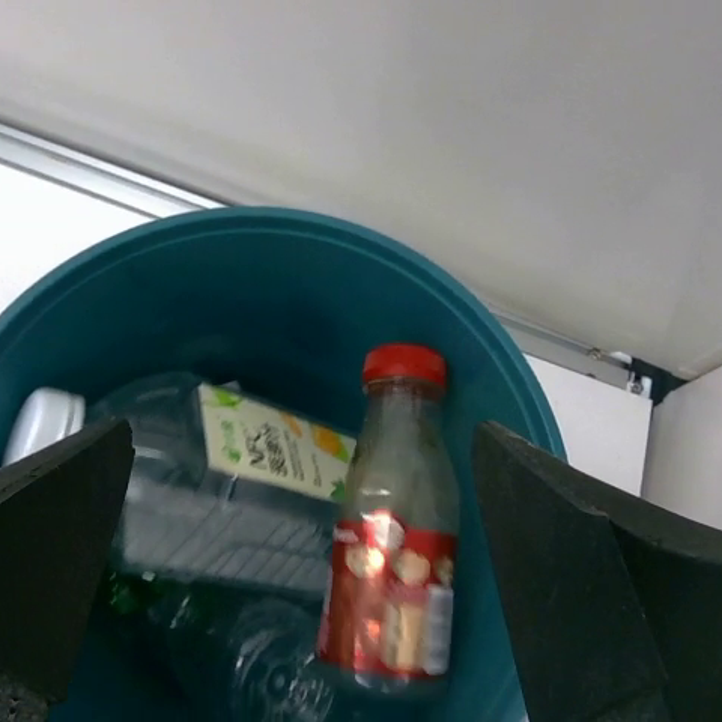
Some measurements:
Input: Counting everything to the gripper's right as seen by the camera, is the green bottle at (128, 594) one of the things counted?
Output: no
Input: For the green bottle at (128, 594) to come early in a sideways sweep across the picture, which side should the sweep start on, left or right?
Output: left
